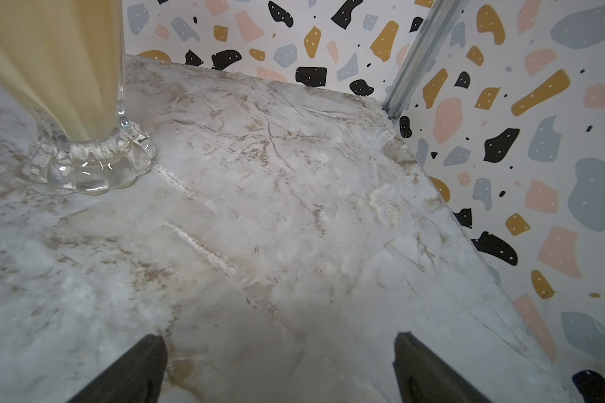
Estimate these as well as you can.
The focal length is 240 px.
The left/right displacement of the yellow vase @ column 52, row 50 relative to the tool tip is 12.3 cm to the left.
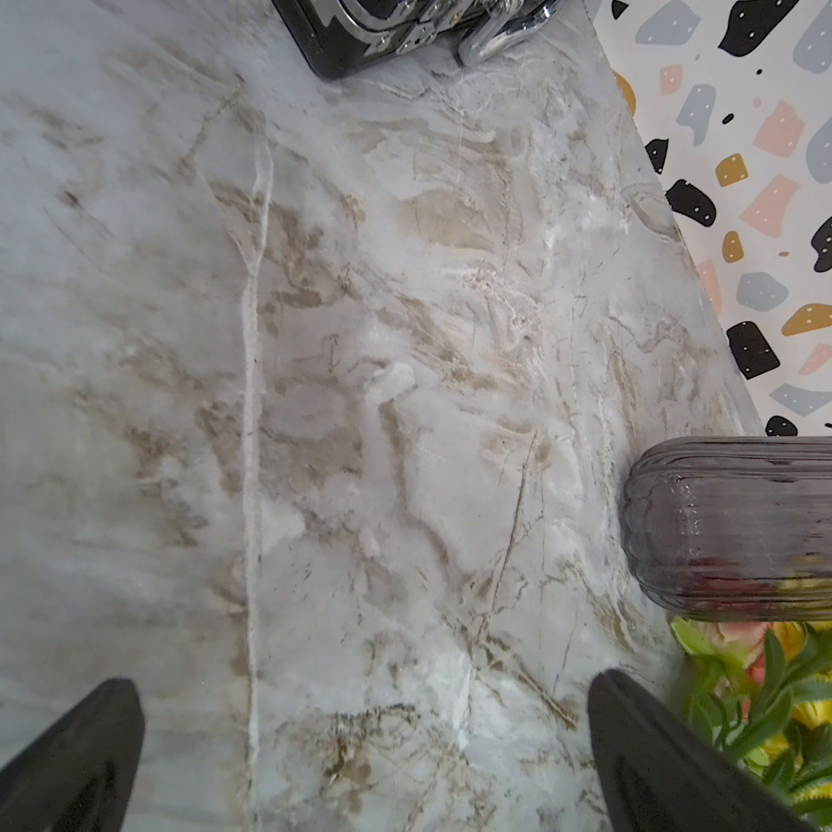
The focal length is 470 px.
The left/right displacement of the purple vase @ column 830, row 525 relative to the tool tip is 21.3 cm to the right.
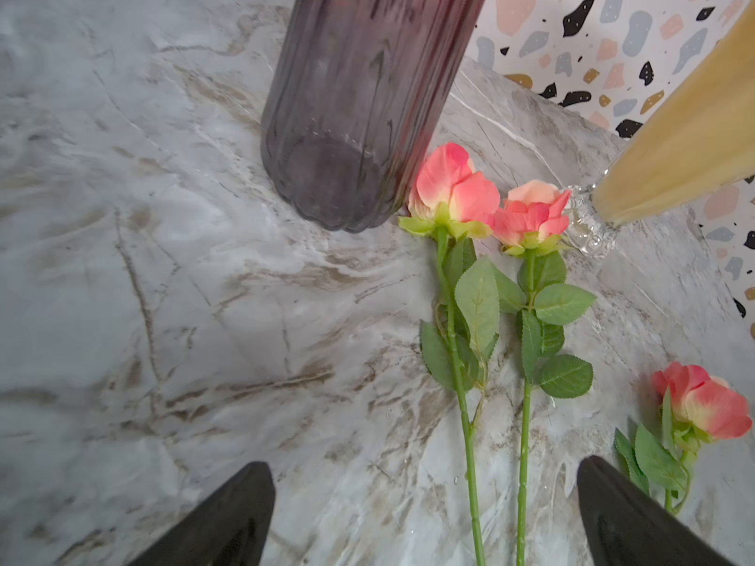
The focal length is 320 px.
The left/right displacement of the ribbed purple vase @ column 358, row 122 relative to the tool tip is 3.2 cm to the left.
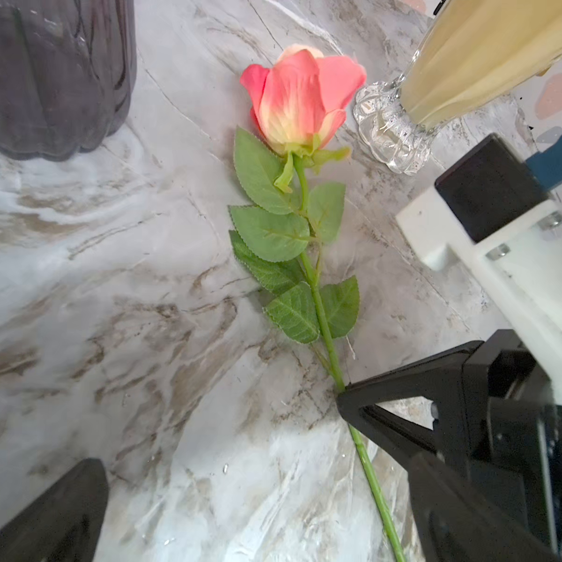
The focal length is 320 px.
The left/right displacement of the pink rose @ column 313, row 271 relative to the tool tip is 3.8 cm to the right.
